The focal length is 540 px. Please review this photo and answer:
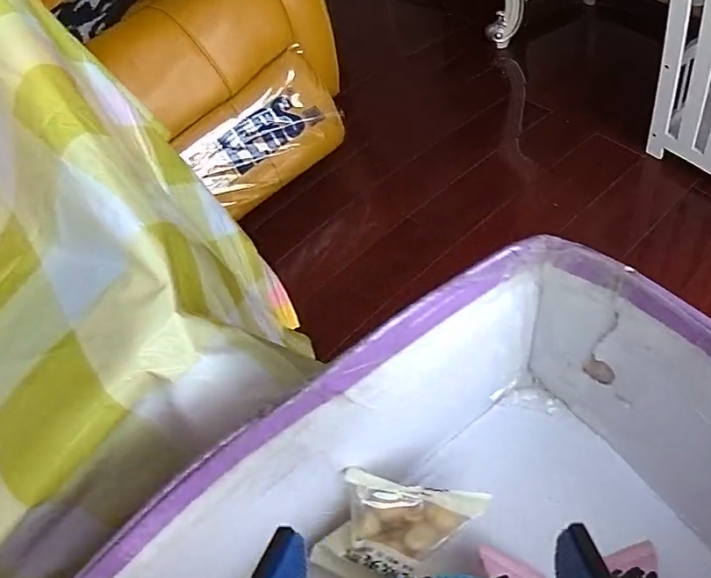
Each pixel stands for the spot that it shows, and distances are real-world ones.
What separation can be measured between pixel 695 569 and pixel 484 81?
4.126ft

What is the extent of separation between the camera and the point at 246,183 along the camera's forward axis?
0.983 meters

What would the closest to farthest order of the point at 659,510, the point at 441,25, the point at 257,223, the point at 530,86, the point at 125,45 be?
the point at 659,510 < the point at 125,45 < the point at 257,223 < the point at 530,86 < the point at 441,25

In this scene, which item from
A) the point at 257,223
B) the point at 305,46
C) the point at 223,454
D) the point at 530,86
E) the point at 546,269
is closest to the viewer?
the point at 223,454

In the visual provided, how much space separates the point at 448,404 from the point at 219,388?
0.344 ft

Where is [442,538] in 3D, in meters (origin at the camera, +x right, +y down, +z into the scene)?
(0.037, 0.108, 0.216)

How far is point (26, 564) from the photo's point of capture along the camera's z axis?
0.193 metres

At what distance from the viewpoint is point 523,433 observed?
260 millimetres

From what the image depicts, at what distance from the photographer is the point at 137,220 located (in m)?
0.198

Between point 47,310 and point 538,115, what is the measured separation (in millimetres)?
1142

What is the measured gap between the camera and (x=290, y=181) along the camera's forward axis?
1147mm

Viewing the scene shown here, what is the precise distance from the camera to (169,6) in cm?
85.0

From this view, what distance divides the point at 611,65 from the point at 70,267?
1.399 meters

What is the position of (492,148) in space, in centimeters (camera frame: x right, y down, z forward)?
(27.6, -30.4, 109.1)

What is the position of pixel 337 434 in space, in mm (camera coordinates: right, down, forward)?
(-7, 55, 201)

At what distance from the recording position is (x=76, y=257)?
0.211 m

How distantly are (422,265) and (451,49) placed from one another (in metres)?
0.785

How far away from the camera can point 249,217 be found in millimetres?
1105

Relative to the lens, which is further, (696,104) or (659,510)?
(696,104)

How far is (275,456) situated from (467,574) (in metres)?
0.096

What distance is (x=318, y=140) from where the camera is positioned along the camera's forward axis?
3.360ft

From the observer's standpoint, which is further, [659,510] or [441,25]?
[441,25]

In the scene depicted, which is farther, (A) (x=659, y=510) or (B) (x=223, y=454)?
(A) (x=659, y=510)
